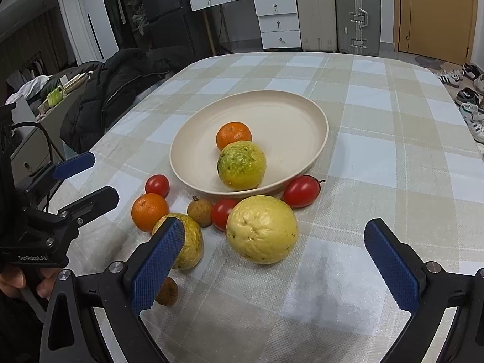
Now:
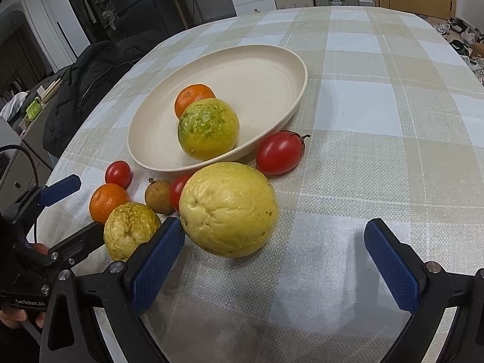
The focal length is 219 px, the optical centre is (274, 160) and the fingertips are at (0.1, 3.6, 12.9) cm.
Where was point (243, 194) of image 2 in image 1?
[279, 221]
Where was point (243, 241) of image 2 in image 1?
[274, 252]
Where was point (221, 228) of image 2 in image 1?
[262, 242]
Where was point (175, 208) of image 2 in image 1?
[216, 222]
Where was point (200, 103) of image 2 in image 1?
[235, 145]
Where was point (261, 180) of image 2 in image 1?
[290, 212]
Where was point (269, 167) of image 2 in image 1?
[293, 201]
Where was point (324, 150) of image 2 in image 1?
[334, 193]
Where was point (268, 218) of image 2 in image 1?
[292, 238]
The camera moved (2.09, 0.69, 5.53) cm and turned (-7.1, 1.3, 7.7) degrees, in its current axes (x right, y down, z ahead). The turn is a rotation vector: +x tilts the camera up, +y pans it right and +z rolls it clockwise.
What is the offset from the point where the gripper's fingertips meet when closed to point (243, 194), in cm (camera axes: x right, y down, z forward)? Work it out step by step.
Match in image 1: (279, 221)
Lens distortion: small
Corrected for the turn = (279, 221) rotated by (7.1, -1.3, -7.7) degrees = (280, 192)
Shift in x = 280 - 243 = 37 px
Pixels from centre = 280 - 274 = 6 px
Depth = (focal length · move right - pixels from centre · move ahead) / shift = (219 · 2.09 - 6 · 5.53) / 37 = (457.71 - 33.18) / 37 = 424.53 / 37 = 11.5 cm
Right of the camera = (x - centre x) · depth / focal length = (243 - 274) · 11.5 / 219 = -1.6 cm
Down from the camera = (y - centre y) · depth / focal length = (194 - 160) · 11.5 / 219 = 1.8 cm
Offset = (right, down, depth) - fingertips = (-1.6, 1.8, 11.5) - (0.1, 3.6, 12.9) = (-1.7, -1.8, -1.4) cm
Would closing now pinch that exact spot? no
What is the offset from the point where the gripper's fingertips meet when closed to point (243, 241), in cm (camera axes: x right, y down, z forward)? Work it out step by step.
Match in image 1: (274, 252)
Lens distortion: too large to triangulate
Depth ≈ 11.0 cm
Right of the camera ≈ -1.6 cm
Down from the camera ≈ 4.3 cm
Offset = (right, down, depth) - fingertips = (-1.6, 4.3, 11.0) - (0.1, 3.6, 12.9) = (-1.7, 0.7, -1.9) cm
Would closing now pinch that exact spot? yes
